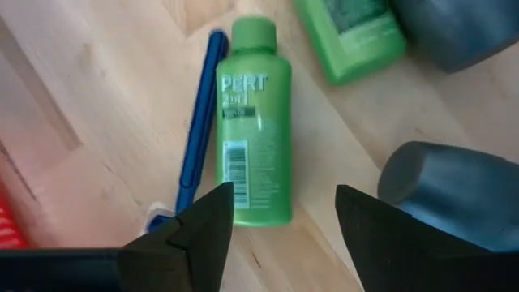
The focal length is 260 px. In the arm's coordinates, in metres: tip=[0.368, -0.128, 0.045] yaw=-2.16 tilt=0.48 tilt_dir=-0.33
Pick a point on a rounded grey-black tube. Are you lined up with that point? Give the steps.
Rounded grey-black tube: pixel (454, 186)
Going straight down, the gripper lands at: (286, 193)
Gap right in the picture ≈ 0.061 m
Gap up in the picture ≈ 0.004 m
Picture right, in the arm's axes = (cos(yaw), sin(yaw)) = (cos(-2.16), sin(-2.16)) = (-0.556, -0.831)
Picture up, in the arm's axes = (-sin(yaw), cos(yaw)) = (0.831, -0.556)
Move = gap right × picture right + gap up × picture up = 0.061 × (-0.556, -0.831) + 0.004 × (0.831, -0.556) = (-0.031, -0.053) m
Target = tip + move = (0.368, -0.128) + (-0.031, -0.053) = (0.337, -0.181) m
Length of the move = √((-0.031)² + (-0.053)²) = 0.061 m
Lined up (within 0.02 m)? 0.061 ≥ 0.02, so no
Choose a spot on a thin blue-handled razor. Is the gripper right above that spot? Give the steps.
Thin blue-handled razor: pixel (196, 130)
Going straight down, the gripper lands at: (286, 193)
Gap right in the picture ≈ -0.048 m
Gap up in the picture ≈ 0.032 m
Picture right, in the arm's axes = (cos(yaw), sin(yaw)) = (cos(-2.16), sin(-2.16)) = (-0.556, -0.831)
Picture up, in the arm's axes = (-sin(yaw), cos(yaw)) = (0.831, -0.556)
Move = gap right × picture right + gap up × picture up = -0.048 × (-0.556, -0.831) + 0.032 × (0.831, -0.556) = (0.053, 0.022) m
Target = tip + move = (0.368, -0.128) + (0.053, 0.022) = (0.421, -0.106) m
Length of the move = √(0.053² + 0.022²) = 0.057 m
Lined up (within 0.02 m)? 0.057 ≥ 0.02, so no
